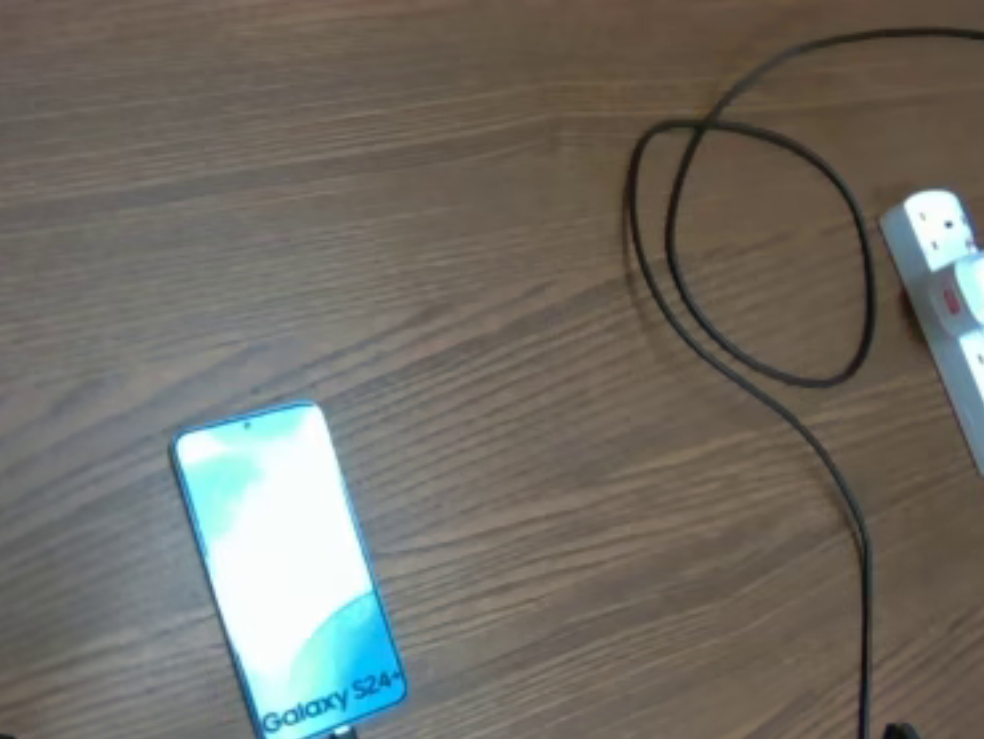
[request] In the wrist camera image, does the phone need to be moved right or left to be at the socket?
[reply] right
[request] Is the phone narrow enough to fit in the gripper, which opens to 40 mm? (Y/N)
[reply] N
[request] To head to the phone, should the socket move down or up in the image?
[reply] down
